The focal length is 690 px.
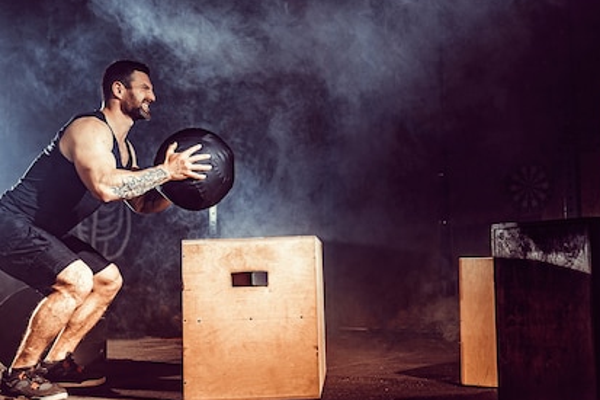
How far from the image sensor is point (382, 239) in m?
7.69

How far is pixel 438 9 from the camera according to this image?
295 inches

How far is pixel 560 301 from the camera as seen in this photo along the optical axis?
9.86 ft

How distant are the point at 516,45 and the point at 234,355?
15.7ft

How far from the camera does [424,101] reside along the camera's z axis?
24.7ft

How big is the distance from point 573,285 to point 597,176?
4.04 meters

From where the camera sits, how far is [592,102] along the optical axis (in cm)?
666

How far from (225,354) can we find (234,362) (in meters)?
0.07

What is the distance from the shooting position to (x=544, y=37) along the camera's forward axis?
6.91 m

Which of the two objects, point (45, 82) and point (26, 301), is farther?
point (45, 82)

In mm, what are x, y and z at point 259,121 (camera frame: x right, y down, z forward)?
(-480, -936, 8279)

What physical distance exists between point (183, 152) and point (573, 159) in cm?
409

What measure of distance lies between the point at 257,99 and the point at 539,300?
5651 mm

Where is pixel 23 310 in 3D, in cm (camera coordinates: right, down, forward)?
(-213, 85, 559)

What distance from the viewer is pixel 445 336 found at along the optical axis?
23.2 ft

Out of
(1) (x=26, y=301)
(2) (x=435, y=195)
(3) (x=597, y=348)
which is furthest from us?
(2) (x=435, y=195)

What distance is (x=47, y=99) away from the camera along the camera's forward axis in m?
9.03

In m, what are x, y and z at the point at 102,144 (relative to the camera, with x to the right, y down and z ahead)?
(-1.21, -0.34, 4.34)

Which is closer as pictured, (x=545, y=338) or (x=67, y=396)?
(x=545, y=338)

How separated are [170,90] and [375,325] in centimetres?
376

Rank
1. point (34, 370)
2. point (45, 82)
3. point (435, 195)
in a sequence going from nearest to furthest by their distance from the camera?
point (34, 370) < point (435, 195) < point (45, 82)

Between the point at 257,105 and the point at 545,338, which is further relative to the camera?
the point at 257,105

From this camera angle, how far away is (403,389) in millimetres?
4111
